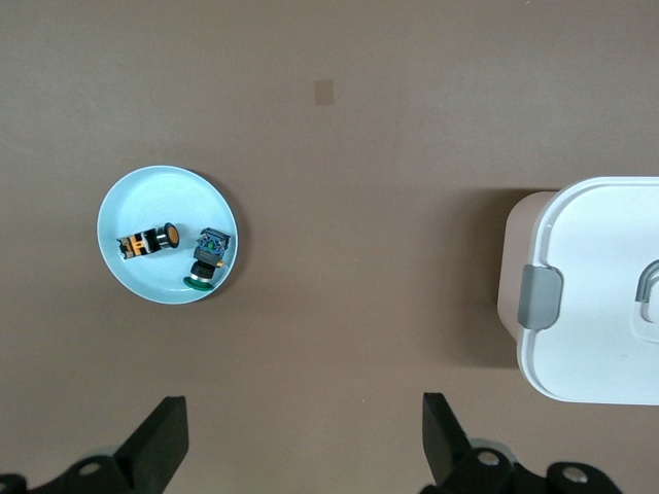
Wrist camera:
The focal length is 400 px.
What distance separates the spot at (63, 111) from the camera?
Approx. 20.0 inches
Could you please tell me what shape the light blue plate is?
It is round.
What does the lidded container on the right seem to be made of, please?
It seems to be plastic.
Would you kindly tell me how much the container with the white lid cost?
Sorry, the photo can't tell that.
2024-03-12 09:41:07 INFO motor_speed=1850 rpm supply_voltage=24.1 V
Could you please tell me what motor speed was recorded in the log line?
The recorded motor speed was 1850 rpm.
